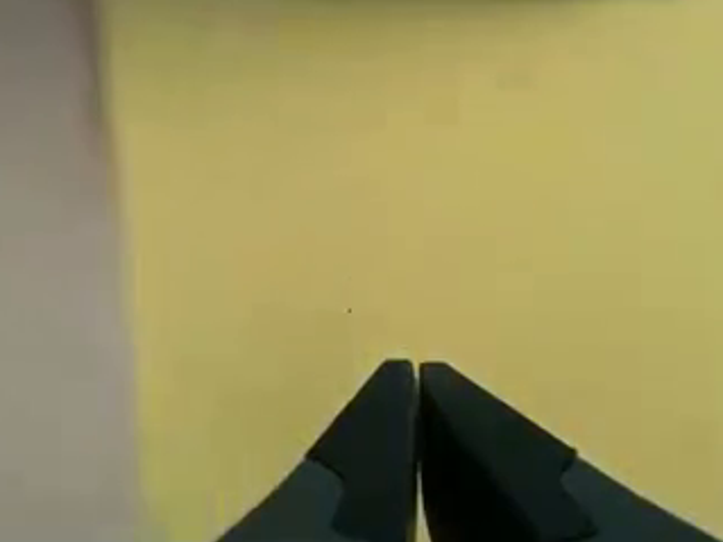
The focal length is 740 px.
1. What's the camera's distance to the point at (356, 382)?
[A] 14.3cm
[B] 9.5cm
A
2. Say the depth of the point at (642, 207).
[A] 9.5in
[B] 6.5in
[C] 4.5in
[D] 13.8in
B
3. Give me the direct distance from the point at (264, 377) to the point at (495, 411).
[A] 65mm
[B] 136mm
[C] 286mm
A
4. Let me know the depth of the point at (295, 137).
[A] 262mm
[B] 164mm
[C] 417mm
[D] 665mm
B
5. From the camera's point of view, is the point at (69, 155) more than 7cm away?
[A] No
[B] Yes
B
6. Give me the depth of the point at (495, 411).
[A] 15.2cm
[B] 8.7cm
B
